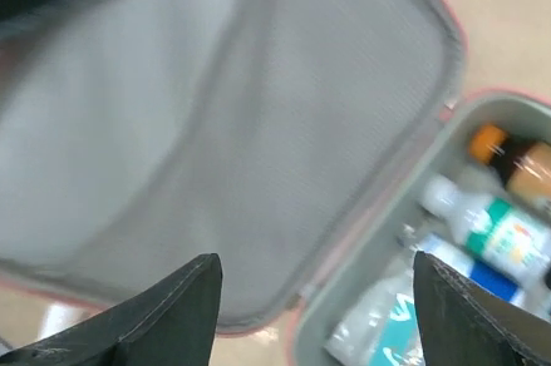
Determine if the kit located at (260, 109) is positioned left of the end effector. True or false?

true

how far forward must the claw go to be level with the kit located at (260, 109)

12.9cm

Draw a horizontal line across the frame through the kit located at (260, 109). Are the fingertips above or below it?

below

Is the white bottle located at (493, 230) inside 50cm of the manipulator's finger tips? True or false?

true

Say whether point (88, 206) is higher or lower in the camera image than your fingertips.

higher

